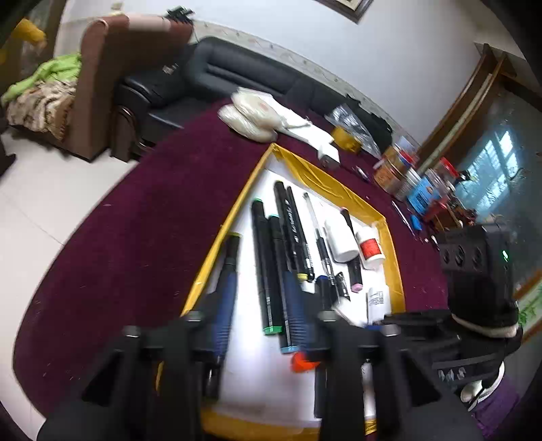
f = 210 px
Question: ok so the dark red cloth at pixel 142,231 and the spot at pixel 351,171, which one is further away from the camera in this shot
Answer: The spot at pixel 351,171

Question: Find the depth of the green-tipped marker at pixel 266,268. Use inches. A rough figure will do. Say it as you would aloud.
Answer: Seven inches

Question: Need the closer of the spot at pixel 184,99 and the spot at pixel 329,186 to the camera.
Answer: The spot at pixel 329,186

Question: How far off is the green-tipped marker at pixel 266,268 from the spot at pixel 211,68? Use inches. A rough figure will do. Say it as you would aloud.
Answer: Sixty-one inches

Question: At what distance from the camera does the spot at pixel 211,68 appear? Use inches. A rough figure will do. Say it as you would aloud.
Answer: Forty-six inches

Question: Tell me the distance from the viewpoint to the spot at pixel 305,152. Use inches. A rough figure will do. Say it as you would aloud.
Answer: Seventeen inches

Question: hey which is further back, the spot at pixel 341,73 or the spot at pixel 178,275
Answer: The spot at pixel 341,73

